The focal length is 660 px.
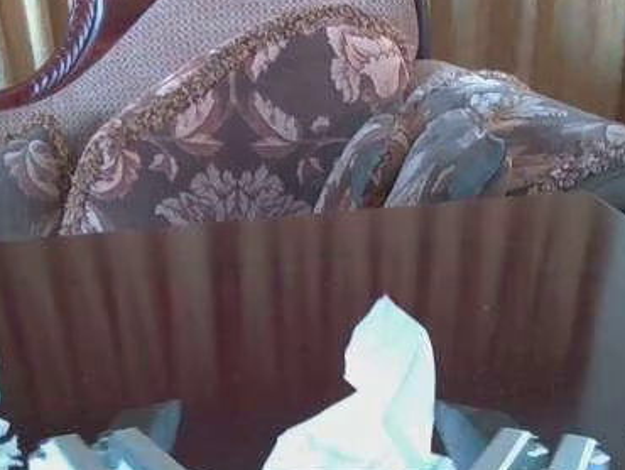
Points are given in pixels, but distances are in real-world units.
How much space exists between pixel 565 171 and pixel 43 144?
1.022 meters

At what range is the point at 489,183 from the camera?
2.691 feet

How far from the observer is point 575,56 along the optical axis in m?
2.318

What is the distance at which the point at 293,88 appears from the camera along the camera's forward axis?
132.7cm

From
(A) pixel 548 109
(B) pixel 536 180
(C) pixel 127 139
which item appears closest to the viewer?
(B) pixel 536 180

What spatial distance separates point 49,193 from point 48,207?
0.094 ft

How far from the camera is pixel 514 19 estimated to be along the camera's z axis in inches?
87.04

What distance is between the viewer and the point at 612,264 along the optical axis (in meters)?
0.398

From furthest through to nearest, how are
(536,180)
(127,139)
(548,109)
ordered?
(127,139), (548,109), (536,180)

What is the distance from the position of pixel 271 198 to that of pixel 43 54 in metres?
1.075

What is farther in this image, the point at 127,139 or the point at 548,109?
the point at 127,139

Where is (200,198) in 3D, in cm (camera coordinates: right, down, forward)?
(-22.5, -7.2, 131.7)

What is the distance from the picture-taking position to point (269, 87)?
52.13 inches

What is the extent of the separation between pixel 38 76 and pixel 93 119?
0.185m

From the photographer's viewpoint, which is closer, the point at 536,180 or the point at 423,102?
the point at 536,180

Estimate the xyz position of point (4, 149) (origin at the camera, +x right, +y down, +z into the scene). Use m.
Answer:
(-0.638, -0.177, 1.342)

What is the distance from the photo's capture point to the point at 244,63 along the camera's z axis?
1316 mm

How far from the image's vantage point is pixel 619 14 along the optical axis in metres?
2.259

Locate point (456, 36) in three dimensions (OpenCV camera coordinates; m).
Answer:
(0.469, -0.646, 2.213)

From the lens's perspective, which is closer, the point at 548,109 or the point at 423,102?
the point at 548,109

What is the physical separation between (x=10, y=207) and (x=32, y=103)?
11.76 inches

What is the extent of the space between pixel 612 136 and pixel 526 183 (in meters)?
0.147

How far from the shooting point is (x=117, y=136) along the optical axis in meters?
1.311
